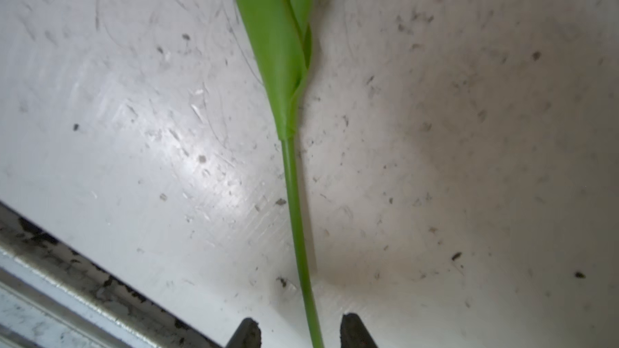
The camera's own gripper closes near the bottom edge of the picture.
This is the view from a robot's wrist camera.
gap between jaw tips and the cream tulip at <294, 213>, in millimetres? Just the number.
46

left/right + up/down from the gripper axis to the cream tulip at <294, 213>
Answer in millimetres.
left by 1, up by 39

